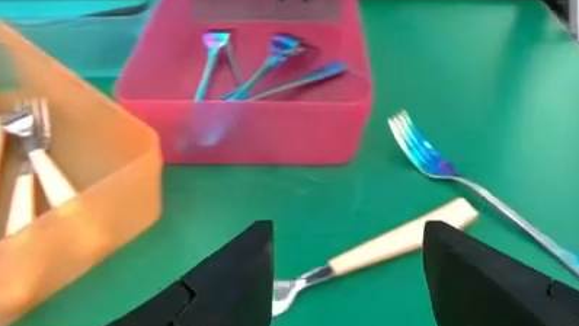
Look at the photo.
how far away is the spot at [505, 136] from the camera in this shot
about 0.401 m

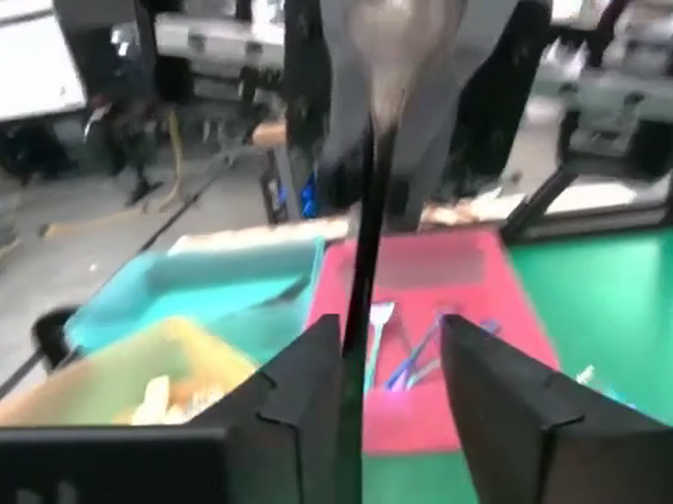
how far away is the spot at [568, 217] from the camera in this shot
about 0.606 m

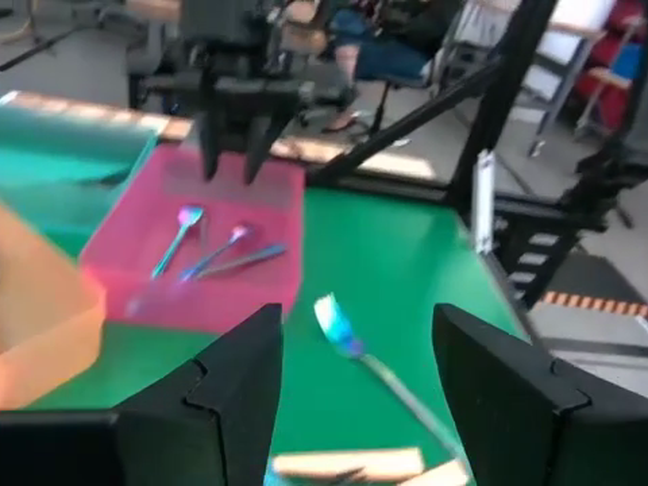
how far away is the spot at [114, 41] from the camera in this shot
about 3.740 m

